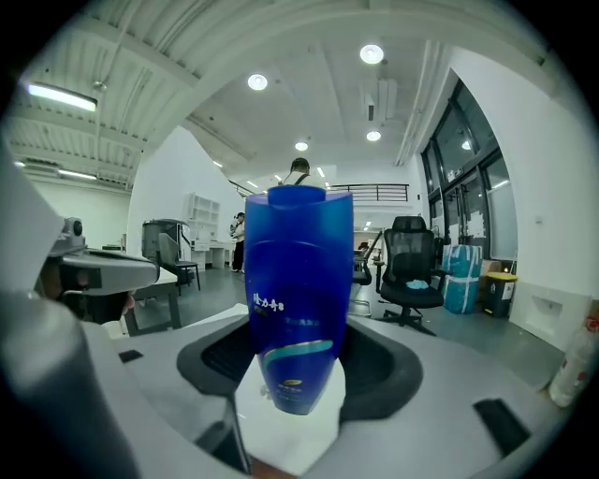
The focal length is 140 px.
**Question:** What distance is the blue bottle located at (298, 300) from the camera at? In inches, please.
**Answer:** About 2.4 in from the camera.

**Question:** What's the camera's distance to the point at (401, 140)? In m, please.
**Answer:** I'd estimate 4.008 m.

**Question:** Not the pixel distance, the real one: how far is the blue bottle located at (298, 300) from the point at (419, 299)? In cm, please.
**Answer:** That's roughly 117.0 cm.

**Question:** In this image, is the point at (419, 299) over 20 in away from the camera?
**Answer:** Yep

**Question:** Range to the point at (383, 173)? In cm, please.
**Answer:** Somewhere near 513.2 cm.

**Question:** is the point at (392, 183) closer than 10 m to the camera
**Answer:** Yep

